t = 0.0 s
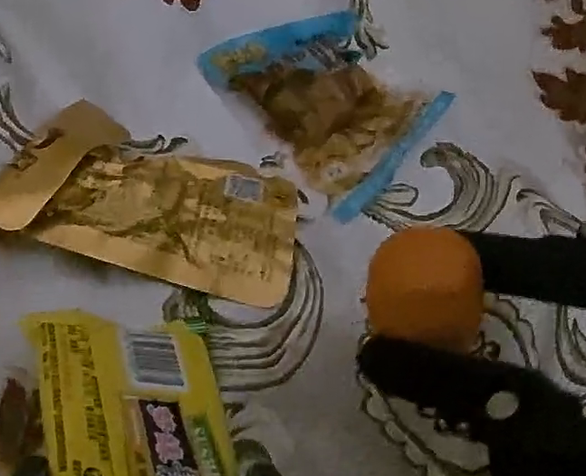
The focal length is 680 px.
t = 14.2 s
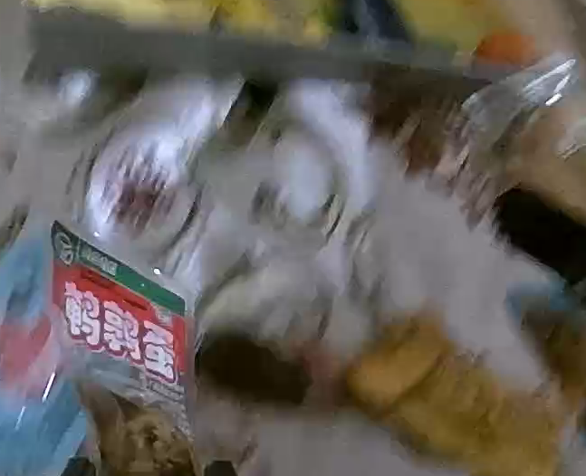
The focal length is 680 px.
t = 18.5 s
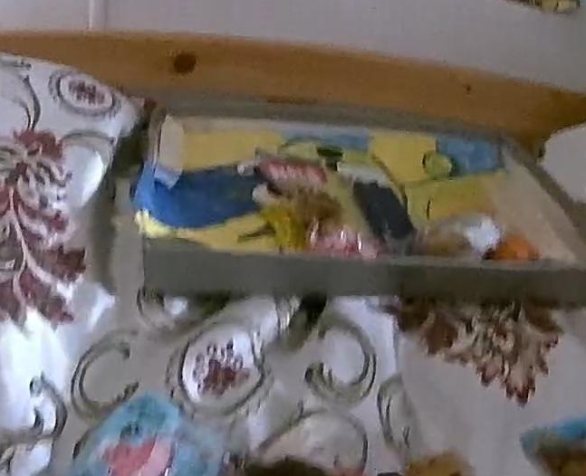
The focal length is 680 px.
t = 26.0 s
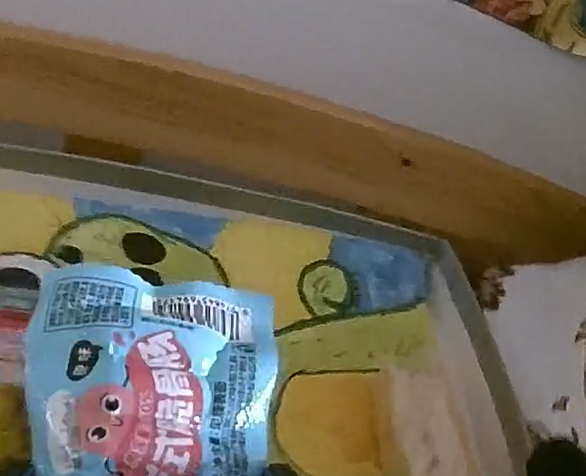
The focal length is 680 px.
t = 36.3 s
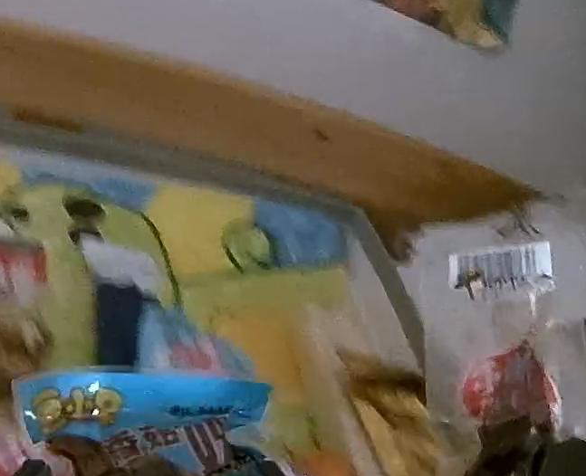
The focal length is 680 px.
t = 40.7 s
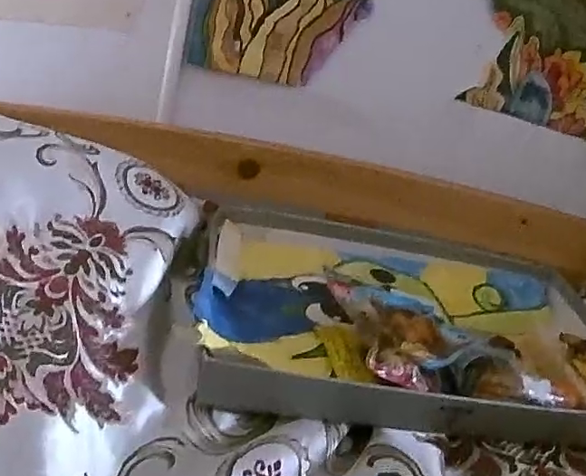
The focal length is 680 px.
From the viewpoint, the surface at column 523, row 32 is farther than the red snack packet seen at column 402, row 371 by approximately 10.8 inches.
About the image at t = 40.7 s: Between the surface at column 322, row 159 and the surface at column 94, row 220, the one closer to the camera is the surface at column 94, row 220.
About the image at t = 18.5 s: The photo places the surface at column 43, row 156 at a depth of 18.0 inches.
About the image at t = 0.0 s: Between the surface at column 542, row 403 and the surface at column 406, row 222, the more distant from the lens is the surface at column 406, row 222.
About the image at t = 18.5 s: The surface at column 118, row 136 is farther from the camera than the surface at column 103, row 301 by 4.3 inches.
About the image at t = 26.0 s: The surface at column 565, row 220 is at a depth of 17.8 inches.
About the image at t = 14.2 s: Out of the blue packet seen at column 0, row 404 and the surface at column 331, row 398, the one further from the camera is the surface at column 331, row 398.
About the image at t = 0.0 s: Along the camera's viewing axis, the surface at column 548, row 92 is 10.9 inches out.
